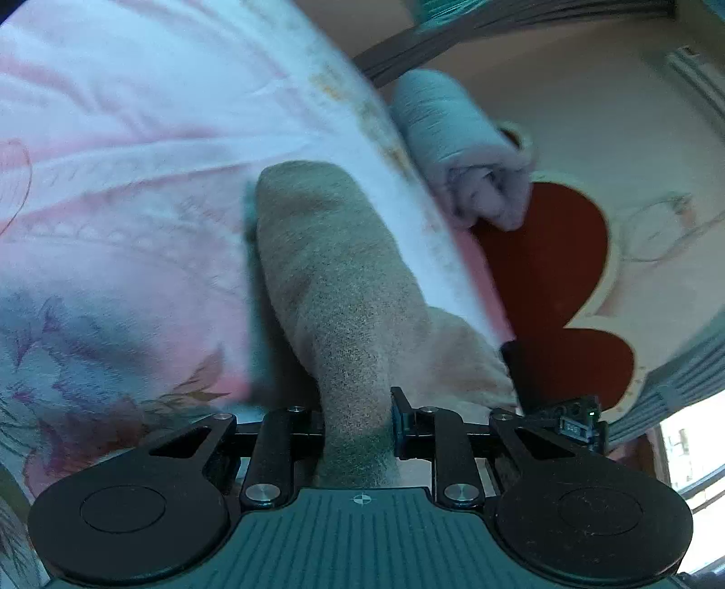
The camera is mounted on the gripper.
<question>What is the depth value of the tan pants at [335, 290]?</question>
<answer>Maybe 5.1 in.</answer>
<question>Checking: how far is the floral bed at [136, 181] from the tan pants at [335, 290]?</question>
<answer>I'd say 3.8 in.</answer>
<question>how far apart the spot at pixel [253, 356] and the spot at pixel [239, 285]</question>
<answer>Around 1.3 in.</answer>
